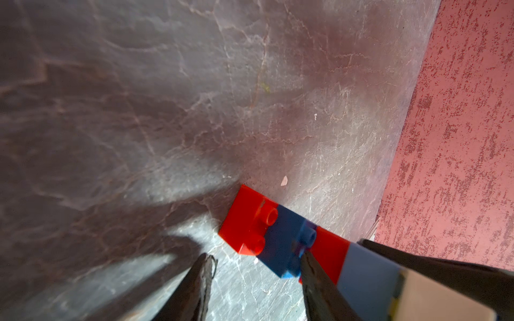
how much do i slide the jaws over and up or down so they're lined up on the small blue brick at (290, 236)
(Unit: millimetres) Translate 19 mm right and 9 mm up.
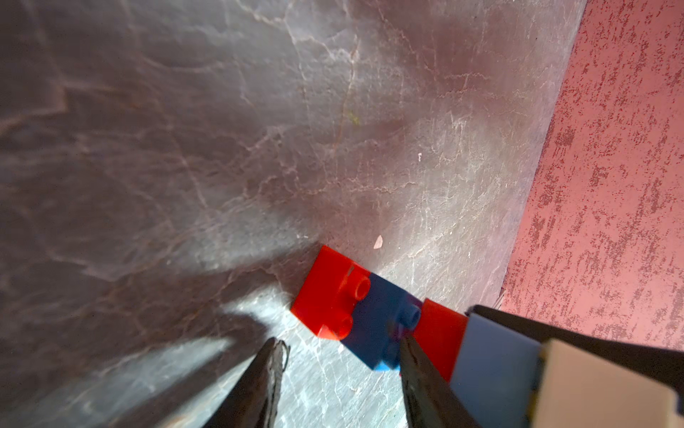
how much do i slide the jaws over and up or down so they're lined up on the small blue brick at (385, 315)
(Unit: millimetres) Translate 19 mm right and 9 mm up.
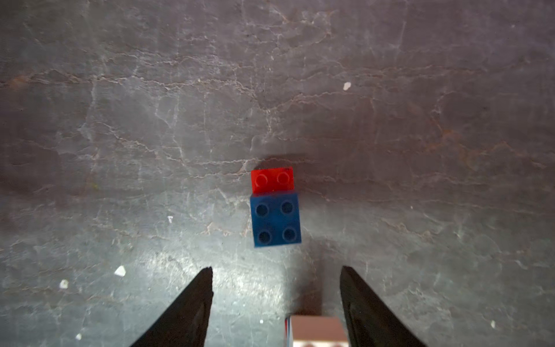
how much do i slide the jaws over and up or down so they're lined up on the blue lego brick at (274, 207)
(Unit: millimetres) Translate 1 mm left and 10 mm up.
